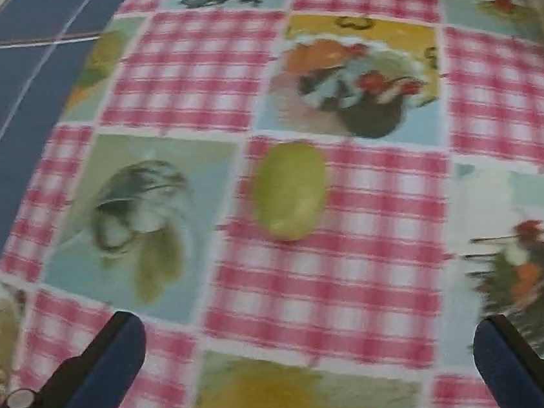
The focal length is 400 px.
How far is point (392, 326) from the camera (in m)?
0.189
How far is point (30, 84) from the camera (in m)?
0.297
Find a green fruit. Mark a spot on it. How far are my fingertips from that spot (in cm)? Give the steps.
Where the fingertips would meet: pixel (304, 302), depth ≈ 13.1 cm
Green fruit: pixel (290, 190), depth ≈ 18.9 cm
Ahead = object depth - fingertip depth = 18.9 - 13.1 = 5.8 cm
Right of the fingertips ≈ -0.7 cm
Down from the fingertips ≈ -3.9 cm
Straight-line distance = √(ahead² + right² + down²) = √(5.8² + (-0.7)² + (-3.9)²) = 7.0 cm
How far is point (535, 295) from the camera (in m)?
0.186
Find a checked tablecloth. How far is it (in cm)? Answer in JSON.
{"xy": [350, 279], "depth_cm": 20.1}
